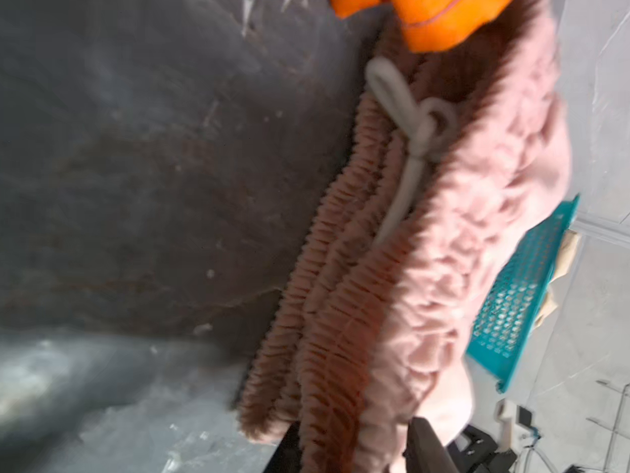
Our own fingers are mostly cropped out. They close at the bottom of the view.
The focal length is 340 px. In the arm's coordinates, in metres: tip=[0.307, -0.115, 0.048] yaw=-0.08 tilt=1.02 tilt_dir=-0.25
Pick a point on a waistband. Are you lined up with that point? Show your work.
Waistband: at (335, 298)
Going straight down, the gripper lands at: (279, 396)
Gap right in the picture ≈ 0.015 m
Gap up in the picture ≈ 0.032 m
Picture right, in the arm's axes = (cos(yaw), sin(yaw)) = (cos(-0.08), sin(-0.08)) = (0.997, -0.080)
Picture up, in the arm's axes = (-sin(yaw), cos(yaw)) = (0.080, 0.997)
Move = gap right × picture right + gap up × picture up = 0.015 × (0.997, -0.080) + 0.032 × (0.080, 0.997) = (0.018, 0.031) m
Target = tip + move = (0.307, -0.115) + (0.018, 0.031) = (0.325, -0.084) m
Length of the move = √(0.018² + 0.031²) = 0.036 m
Lined up (within 0.02 m)? 0.036 ≥ 0.02, so no
